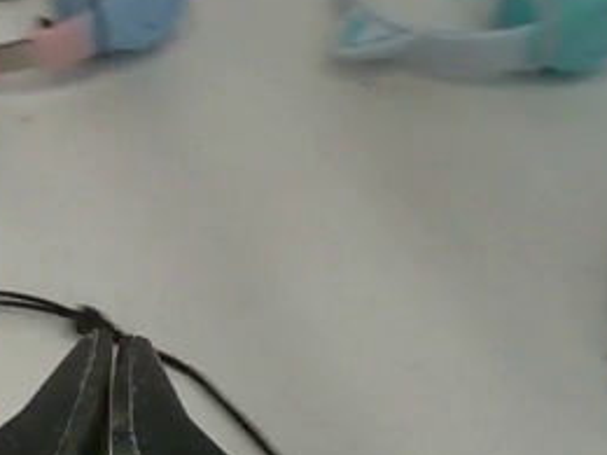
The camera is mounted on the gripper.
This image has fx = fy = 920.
The real-world distance between the spot at (117,432) and the spot at (40,199) is approximately 41cm.
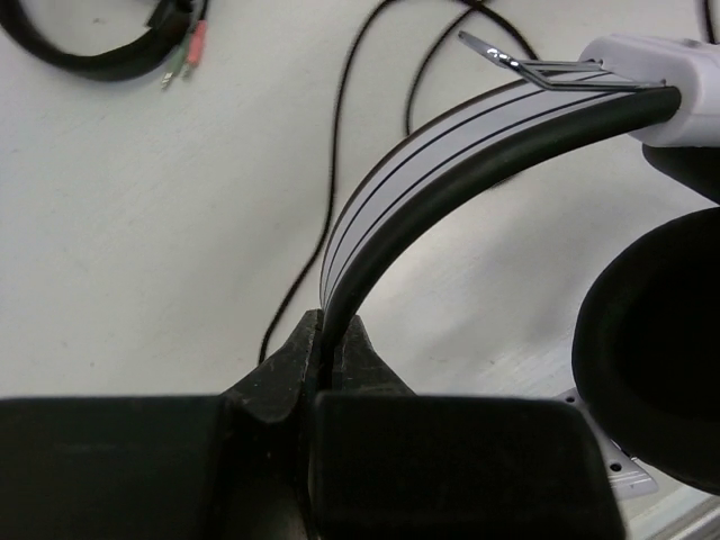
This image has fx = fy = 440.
The real-world distance between the spot at (368,47) and the spot at (548,102) is approximately 26cm.
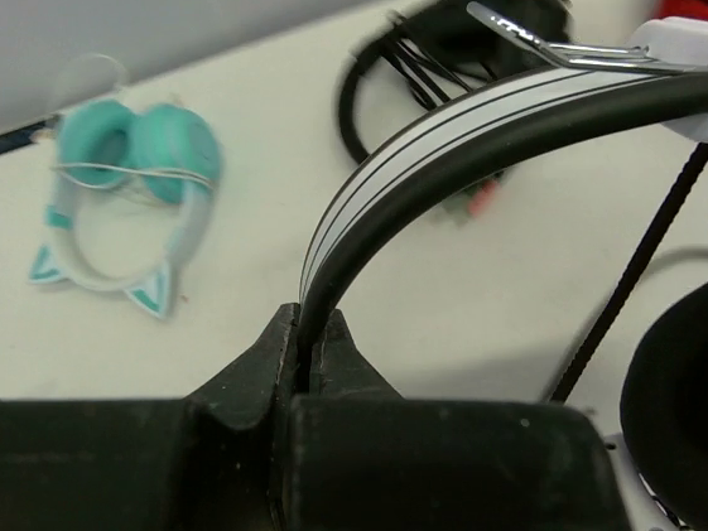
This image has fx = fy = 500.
The real-world distance between the spot at (15,452) and the spot at (15,385) is approximately 54cm.
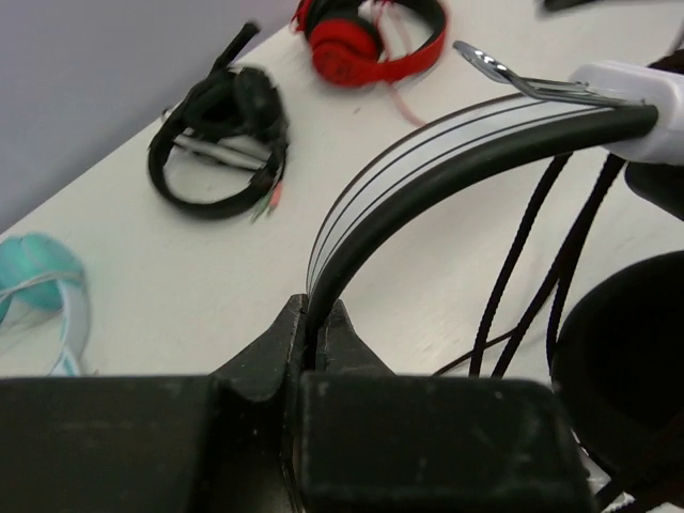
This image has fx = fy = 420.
The real-world distance between the spot at (76,351) and the spot at (218,130) is approximately 30cm.
